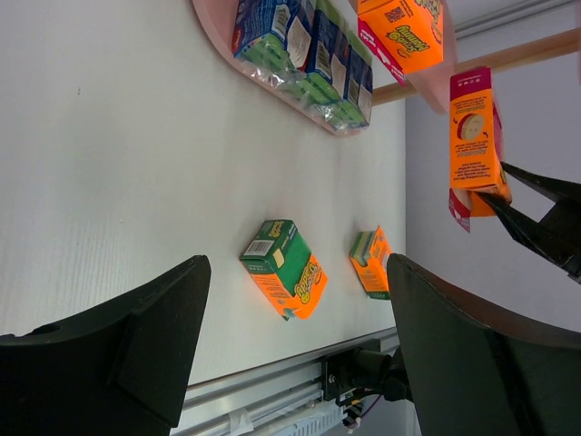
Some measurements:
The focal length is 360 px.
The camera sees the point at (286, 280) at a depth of 17.1 inches.
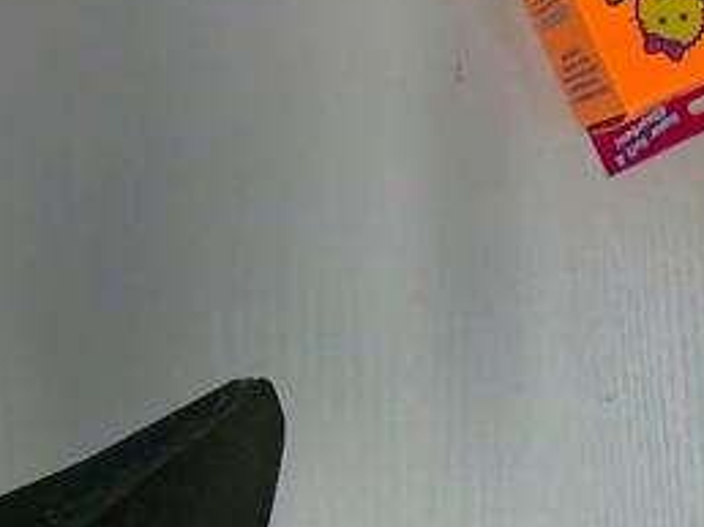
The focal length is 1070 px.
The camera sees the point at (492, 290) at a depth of 13.5 inches.
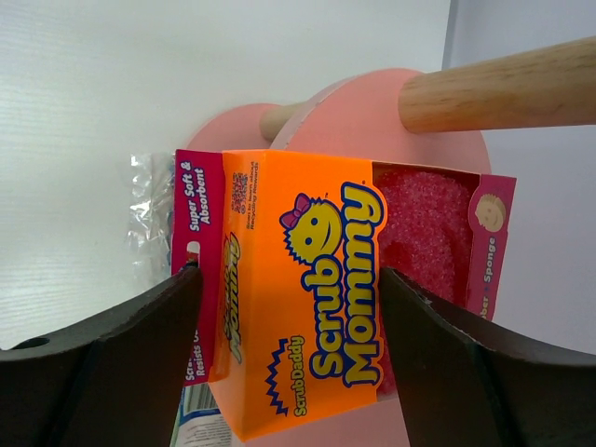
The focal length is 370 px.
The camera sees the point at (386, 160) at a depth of 7.4 inches.
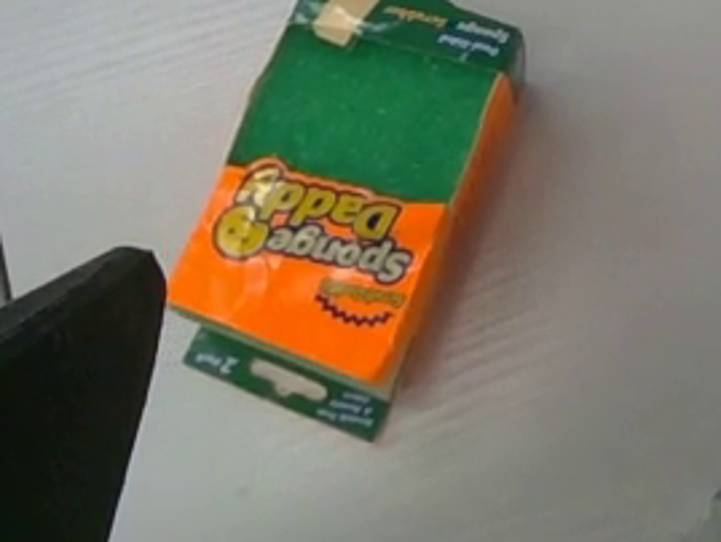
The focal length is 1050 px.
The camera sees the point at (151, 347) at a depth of 6.1 inches.
